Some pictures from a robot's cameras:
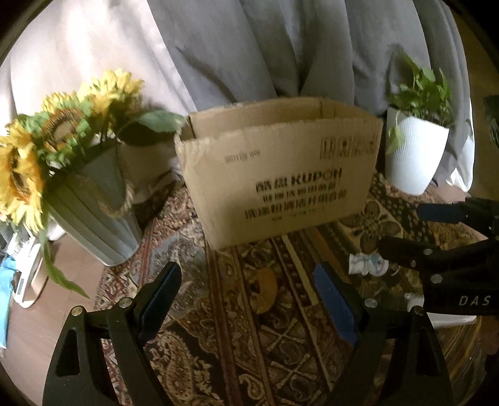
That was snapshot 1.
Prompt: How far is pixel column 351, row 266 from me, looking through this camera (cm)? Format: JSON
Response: {"estimate_cm": 18.6}

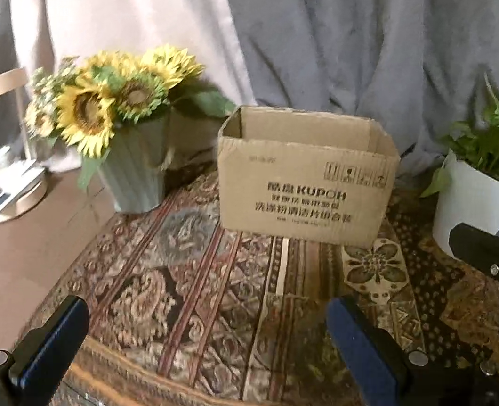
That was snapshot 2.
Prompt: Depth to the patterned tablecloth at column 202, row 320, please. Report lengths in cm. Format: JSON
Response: {"estimate_cm": 29.7}

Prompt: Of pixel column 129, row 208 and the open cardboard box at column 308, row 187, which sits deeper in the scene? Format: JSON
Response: {"estimate": "pixel column 129, row 208"}

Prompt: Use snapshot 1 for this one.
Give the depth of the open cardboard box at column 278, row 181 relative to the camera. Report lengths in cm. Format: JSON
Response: {"estimate_cm": 19.0}

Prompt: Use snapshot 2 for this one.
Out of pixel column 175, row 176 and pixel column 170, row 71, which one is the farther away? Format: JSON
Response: {"estimate": "pixel column 175, row 176"}

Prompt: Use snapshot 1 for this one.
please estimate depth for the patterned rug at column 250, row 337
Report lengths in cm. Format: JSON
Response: {"estimate_cm": 15.6}

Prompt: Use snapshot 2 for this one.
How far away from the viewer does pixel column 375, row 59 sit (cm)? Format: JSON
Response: {"estimate_cm": 40.4}

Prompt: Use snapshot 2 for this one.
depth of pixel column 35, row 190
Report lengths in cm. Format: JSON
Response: {"estimate_cm": 47.6}

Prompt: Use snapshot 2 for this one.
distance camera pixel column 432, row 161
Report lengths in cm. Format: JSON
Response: {"estimate_cm": 49.6}

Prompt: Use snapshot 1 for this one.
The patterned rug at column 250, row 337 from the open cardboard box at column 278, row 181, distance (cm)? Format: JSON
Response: {"estimate_cm": 15.7}

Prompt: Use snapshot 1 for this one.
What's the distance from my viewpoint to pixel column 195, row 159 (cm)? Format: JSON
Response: {"estimate_cm": 15.8}

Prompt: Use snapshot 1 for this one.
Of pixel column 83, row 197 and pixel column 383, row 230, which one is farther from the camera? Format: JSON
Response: {"estimate": "pixel column 383, row 230"}

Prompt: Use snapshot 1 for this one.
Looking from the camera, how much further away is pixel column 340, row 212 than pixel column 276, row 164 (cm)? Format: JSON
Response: {"estimate_cm": 6.7}

